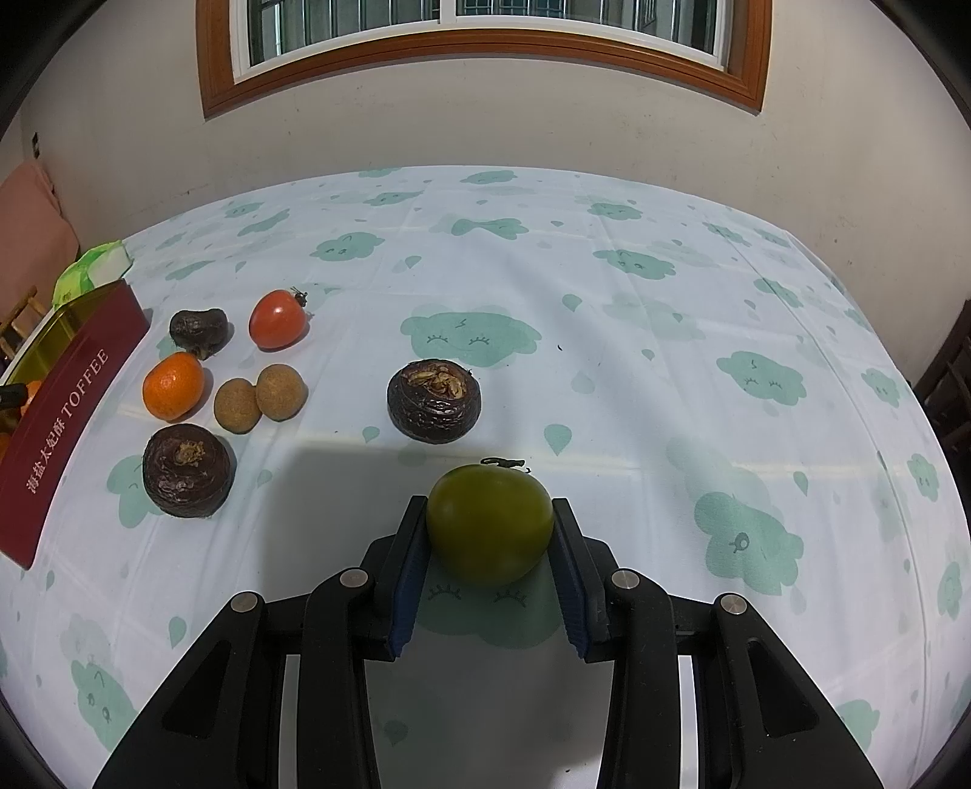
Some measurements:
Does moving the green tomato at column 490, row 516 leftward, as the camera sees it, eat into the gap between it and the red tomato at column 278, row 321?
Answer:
yes
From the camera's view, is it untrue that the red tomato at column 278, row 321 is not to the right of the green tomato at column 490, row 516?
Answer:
no
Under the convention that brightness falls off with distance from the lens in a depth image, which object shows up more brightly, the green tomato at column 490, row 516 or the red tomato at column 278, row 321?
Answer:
the green tomato
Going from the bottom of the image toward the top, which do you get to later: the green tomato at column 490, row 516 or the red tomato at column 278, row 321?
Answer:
the red tomato
